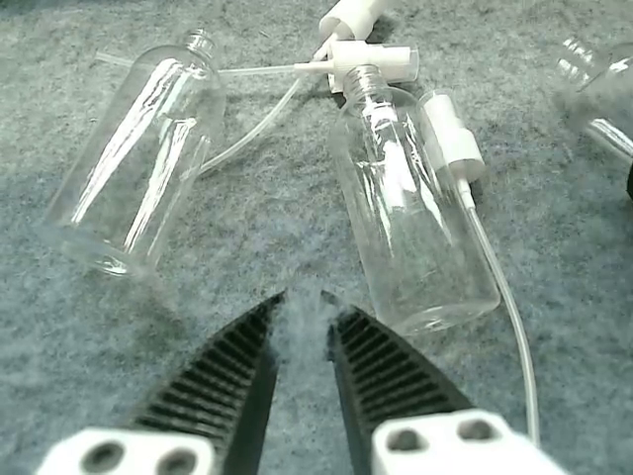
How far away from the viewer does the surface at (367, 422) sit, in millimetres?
roughly 85 mm

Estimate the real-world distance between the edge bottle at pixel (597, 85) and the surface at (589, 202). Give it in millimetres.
roughly 71 mm

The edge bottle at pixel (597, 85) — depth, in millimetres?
roughly 225 mm

